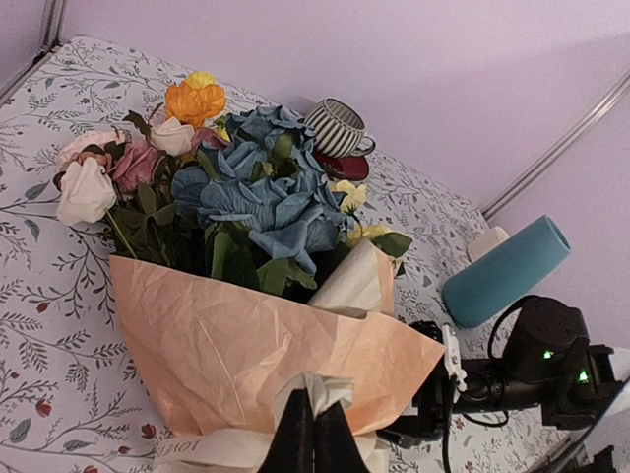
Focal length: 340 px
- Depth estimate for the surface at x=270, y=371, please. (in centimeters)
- 18.2 cm
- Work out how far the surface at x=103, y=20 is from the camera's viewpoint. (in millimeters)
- 417 mm
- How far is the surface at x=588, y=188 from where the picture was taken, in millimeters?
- 697 mm
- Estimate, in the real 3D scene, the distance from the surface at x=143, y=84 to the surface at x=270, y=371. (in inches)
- 18.0 in
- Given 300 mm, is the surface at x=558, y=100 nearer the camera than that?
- no
